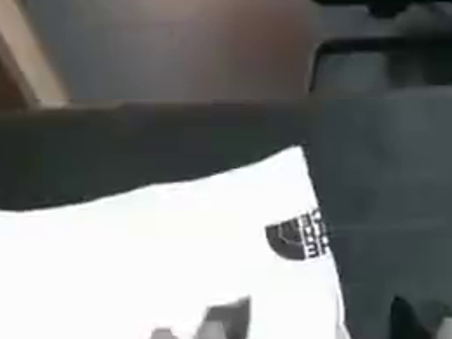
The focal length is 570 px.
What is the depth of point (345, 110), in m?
0.324
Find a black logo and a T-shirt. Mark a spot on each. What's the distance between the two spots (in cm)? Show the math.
Black logo: pixel (301, 235), depth ~ 25.8 cm
T-shirt: pixel (103, 301), depth ~ 24.5 cm
Offset across the image ~ 9.0 cm
Depth offset = 25.8 - 24.5 = 1.3 cm
Distance = sqrt(offset across the image**2 + depth offset**2) = sqrt(9.0**2 + 1.3**2) = 9.1 cm
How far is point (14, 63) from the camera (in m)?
0.923
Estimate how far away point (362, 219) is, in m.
0.261
